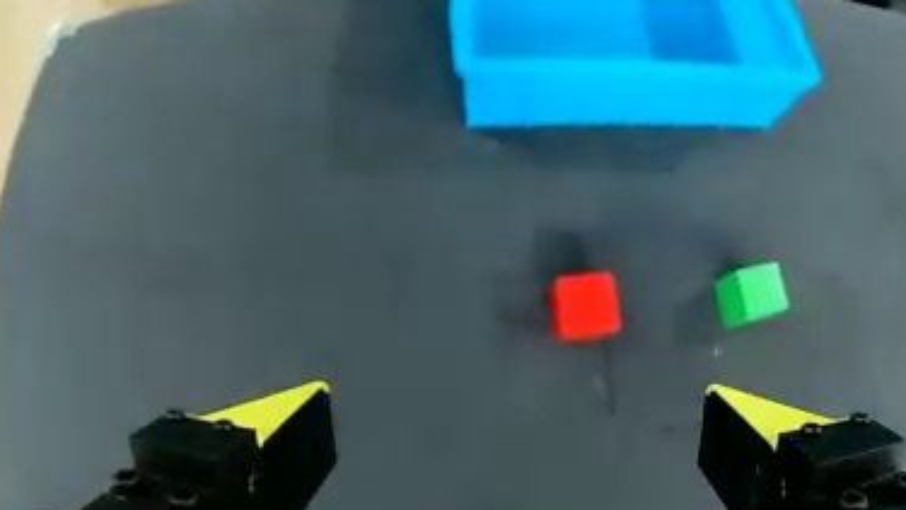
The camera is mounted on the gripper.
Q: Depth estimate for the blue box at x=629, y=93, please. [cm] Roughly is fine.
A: The blue box at x=629, y=93 sits about 29 centimeters away.
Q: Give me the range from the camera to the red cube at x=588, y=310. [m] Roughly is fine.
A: Somewhere near 0.26 meters.
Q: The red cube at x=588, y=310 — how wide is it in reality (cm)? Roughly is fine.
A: My estimate is 4 centimeters.
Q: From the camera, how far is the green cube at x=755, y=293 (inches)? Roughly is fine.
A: I'd say 11 inches.
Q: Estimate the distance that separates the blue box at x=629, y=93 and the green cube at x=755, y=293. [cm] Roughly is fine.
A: Roughly 14 centimeters in a straight line.
